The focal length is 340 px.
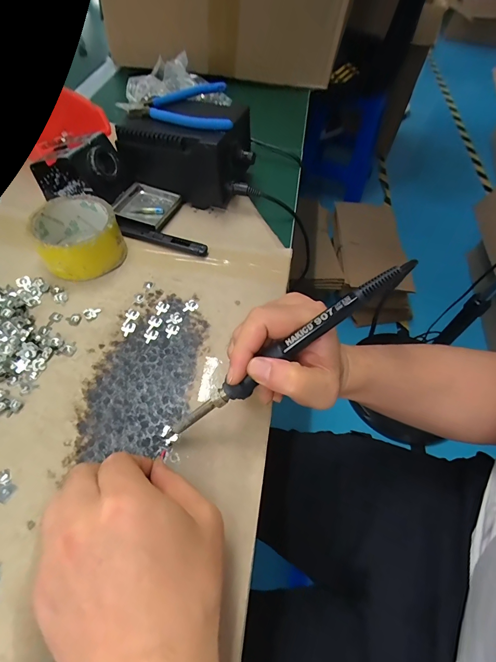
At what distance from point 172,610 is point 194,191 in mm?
414

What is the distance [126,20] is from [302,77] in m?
0.368

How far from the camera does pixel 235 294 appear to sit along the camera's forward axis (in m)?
0.367

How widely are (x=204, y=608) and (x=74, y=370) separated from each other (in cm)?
22.0

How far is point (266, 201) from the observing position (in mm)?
431

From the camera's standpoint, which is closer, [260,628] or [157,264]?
[157,264]

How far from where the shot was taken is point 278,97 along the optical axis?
0.753 metres

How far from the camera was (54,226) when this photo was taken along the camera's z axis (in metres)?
0.380

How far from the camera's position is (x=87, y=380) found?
302mm

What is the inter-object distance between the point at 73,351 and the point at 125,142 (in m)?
0.264

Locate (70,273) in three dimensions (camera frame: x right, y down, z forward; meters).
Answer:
(-0.186, -0.061, 0.356)

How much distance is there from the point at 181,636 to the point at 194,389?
0.174 m

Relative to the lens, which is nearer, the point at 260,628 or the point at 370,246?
the point at 260,628

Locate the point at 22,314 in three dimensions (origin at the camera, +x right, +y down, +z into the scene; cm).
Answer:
(-22.0, -1.6, 32.9)

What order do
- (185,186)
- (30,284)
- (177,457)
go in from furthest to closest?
(185,186), (30,284), (177,457)

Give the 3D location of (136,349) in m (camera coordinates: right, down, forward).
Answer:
(-0.107, 0.018, 0.324)

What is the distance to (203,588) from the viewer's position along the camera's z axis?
169 millimetres

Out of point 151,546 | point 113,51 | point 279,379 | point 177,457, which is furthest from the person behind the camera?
point 113,51

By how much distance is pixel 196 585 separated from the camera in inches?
6.54

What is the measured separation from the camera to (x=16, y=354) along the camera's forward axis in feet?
1.000

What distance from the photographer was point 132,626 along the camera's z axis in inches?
5.86

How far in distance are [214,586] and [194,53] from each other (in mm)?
830

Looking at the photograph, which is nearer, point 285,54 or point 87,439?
point 87,439
